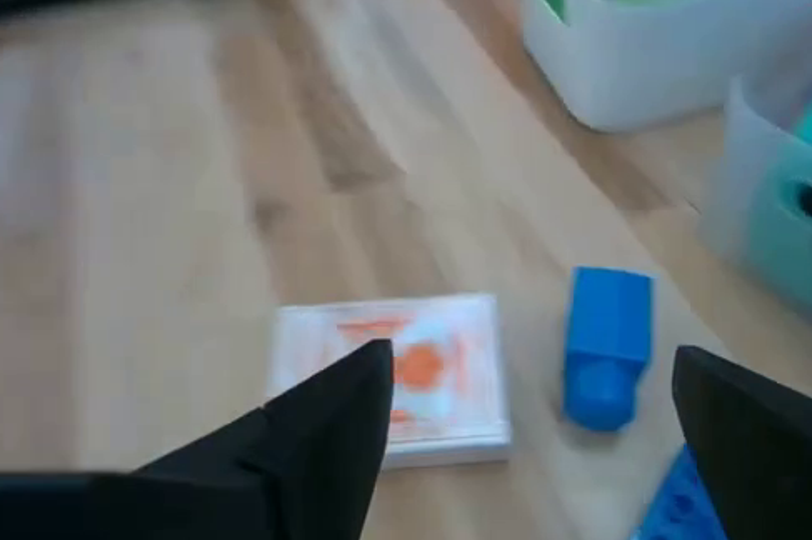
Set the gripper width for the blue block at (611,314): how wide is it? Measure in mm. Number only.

31

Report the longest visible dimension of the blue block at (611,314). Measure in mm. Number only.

62

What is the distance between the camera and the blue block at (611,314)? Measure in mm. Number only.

211

